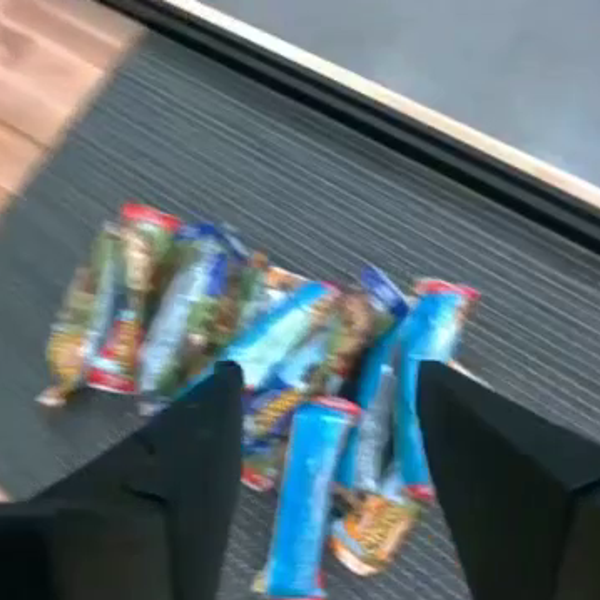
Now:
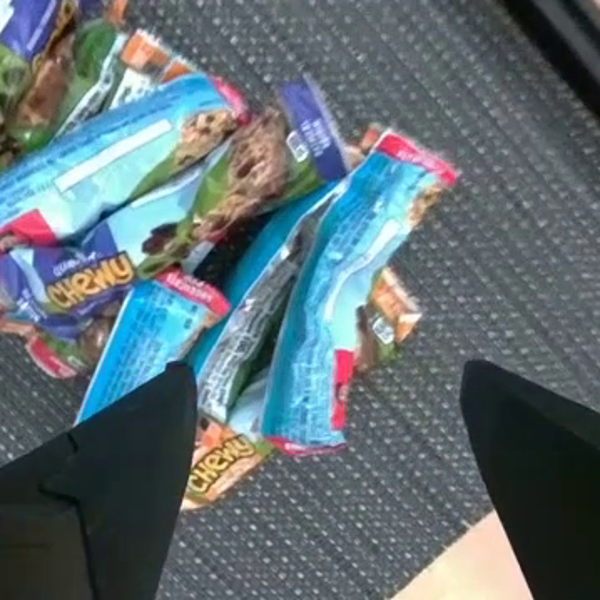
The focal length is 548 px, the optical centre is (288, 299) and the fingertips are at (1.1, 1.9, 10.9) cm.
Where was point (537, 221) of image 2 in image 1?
[556, 310]
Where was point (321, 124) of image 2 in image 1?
[386, 286]
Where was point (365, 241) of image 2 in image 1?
[429, 345]
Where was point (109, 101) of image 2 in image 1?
[263, 308]
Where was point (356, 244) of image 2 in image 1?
[424, 348]
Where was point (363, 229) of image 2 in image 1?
[429, 338]
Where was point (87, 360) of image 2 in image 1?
[279, 468]
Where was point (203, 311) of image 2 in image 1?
[345, 416]
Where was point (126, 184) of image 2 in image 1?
[283, 349]
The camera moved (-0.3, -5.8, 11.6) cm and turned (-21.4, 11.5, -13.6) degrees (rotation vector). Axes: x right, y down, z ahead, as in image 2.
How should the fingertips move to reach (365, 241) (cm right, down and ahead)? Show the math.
In image 1: (429, 345)
Lens distortion: small
Corrected for the turn = (429, 345) rotated by (21.4, -11.5, 13.6) degrees = (328, 158)
Disparity in y = 158 - 241 = -83 px
Pixels from centre = 158 - 299 = -141 px
Depth = (focal length * move down - pixels from centre * move ahead) / disparity = (548 * (-5.8) - (-141) * 11.6) / (-83) = (-3178.4 - (-1635.6)) / (-83) = -1542.8 / (-83) = 18.6 cm
Right of the camera = (x - centre x) * depth / focal length = (365 - 288) * 18.6 / 548 = 2.6 cm
Down from the camera = (y - centre y) * depth / focal length = (241 - 299) * 18.6 / 548 = -2.0 cm
From the fingertips = (right, down, depth) - fingertips = (2.6, -2.0, 18.6) - (1.1, 1.9, 10.9) = (1.5, -3.9, 7.7) cm
Would closing now pinch that exact spot? no
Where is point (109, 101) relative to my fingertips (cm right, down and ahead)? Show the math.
In image 1: (263, 308)
Lens distortion: small
Corrected for the turn = (263, 308) rotated by (21.4, -11.5, 13.6) degrees = (169, 72)
Disparity in x = 169 - 109 = 60 px
Pixels from centre = 169 - 288 = -119 px
Depth = (focal length * move right - pixels from centre * move ahead) / disparity = (548 * (-0.3) - (-119) * 11.6) / 60 = (-164.4 - (-1380.4)) / 60 = 1216 / 60 = 20.3 cm
Right of the camera = (x - centre x) * depth / focal length = (109 - 288) * 20.3 / 548 = -6.6 cm
Down from the camera = (y - centre y) * depth / focal length = (101 - 299) * 20.3 / 548 = -7.3 cm
From the fingertips = (right, down, depth) - fingertips = (-6.6, -7.3, 20.3) - (1.1, 1.9, 10.9) = (-7.7, -9.2, 9.4) cm
Would closing now pinch that exact spot? no
